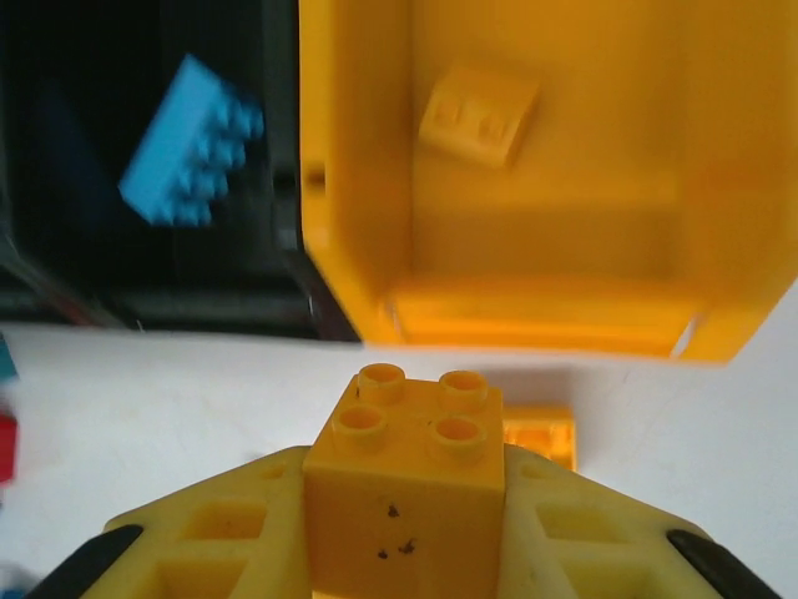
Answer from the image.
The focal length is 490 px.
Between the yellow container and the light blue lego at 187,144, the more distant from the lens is the light blue lego.
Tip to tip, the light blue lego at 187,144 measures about 6.6 cm.
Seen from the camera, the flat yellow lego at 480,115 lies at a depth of 16.7 cm.
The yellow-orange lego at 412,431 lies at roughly 8.5 cm from the camera.
